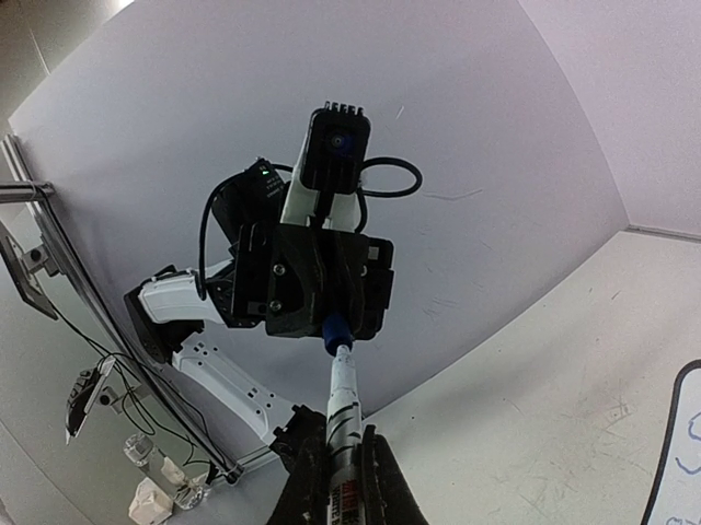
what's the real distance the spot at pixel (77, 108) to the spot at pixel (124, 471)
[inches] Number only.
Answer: 49.0
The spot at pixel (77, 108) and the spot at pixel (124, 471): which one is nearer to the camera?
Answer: spot at pixel (77, 108)
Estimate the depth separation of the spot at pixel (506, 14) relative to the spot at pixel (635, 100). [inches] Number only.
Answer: 4.3
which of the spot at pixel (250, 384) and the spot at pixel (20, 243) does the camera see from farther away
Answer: spot at pixel (20, 243)
